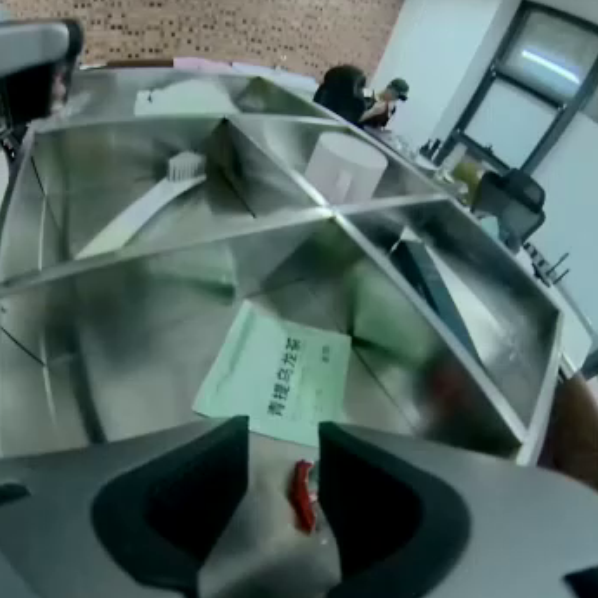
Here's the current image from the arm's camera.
To grasp the pale green flat packet located at (274, 373), the gripper must open about 0.089 m.
The segment joining the pale green flat packet located at (274, 373) and the white toothbrush located at (151, 200) has a length of 0.195 m.
The white toothbrush located at (151, 200) appears at a camera distance of 0.228 m.
